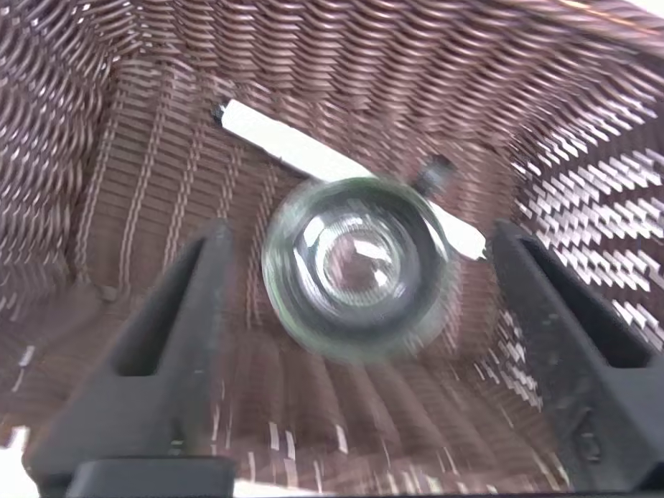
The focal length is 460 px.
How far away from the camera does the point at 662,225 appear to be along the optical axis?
19.0 centimetres

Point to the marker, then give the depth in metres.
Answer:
(290, 145), 0.246 metres

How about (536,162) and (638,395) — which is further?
(536,162)

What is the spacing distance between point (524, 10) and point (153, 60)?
0.176 metres

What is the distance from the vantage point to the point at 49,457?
6.5cm

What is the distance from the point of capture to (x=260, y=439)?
0.486 feet

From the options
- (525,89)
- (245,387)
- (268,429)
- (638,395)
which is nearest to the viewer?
(638,395)

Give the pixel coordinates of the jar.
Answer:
(362, 264)

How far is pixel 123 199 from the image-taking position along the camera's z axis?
8.86 inches

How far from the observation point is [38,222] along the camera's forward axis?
200 millimetres

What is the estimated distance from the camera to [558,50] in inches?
7.63

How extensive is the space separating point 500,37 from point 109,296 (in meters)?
0.209

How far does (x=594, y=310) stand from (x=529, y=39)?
139 mm

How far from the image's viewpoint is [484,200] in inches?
10.50

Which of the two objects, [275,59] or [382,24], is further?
[275,59]

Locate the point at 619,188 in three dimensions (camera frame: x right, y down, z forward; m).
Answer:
(0.130, -0.027, 0.210)

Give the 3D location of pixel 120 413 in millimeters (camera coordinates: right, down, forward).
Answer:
(-33, 26, 71)

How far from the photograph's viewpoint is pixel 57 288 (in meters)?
0.205

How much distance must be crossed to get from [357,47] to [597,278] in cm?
15.4
